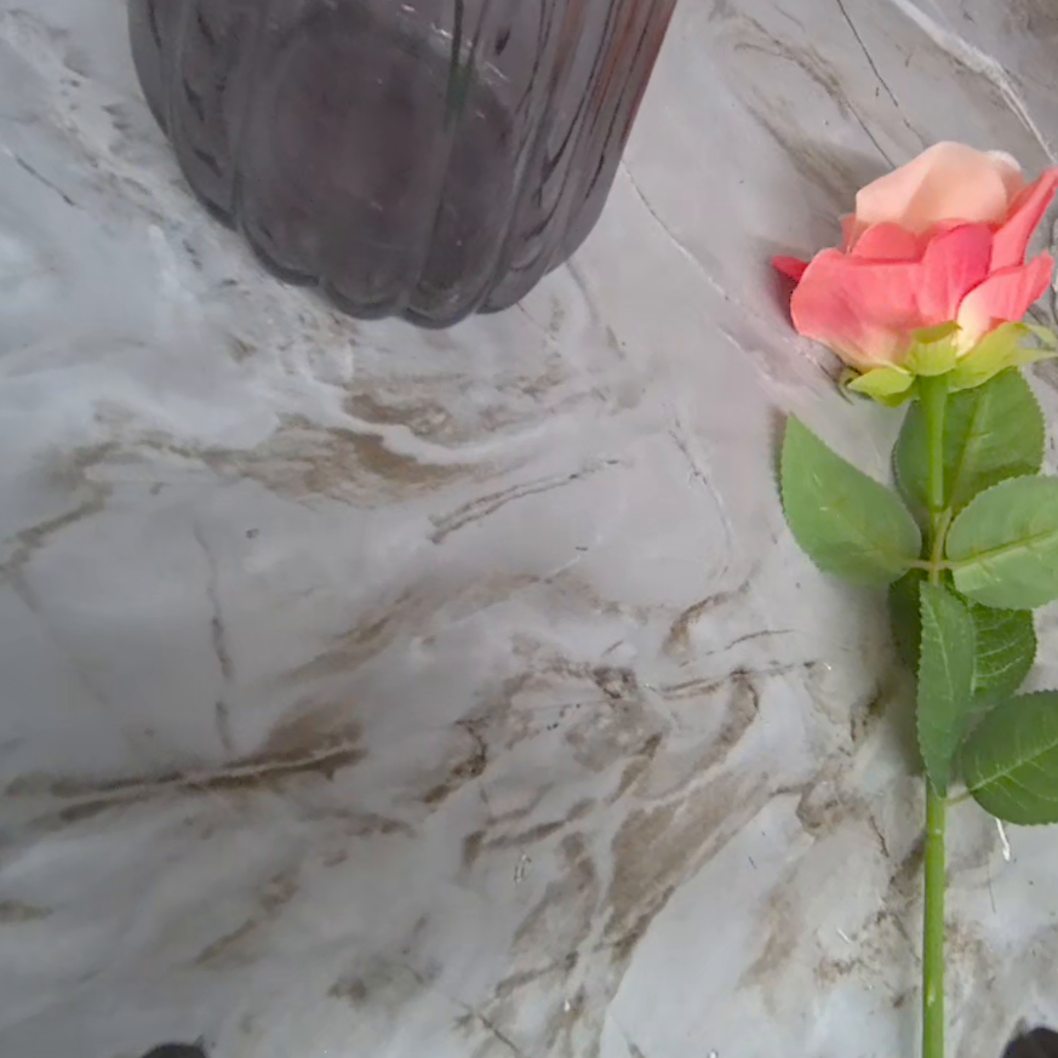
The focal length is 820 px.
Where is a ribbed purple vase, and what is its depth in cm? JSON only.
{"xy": [396, 22], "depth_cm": 12.9}
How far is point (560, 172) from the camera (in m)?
0.161
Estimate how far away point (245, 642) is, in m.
0.161
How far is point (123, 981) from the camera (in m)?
0.140
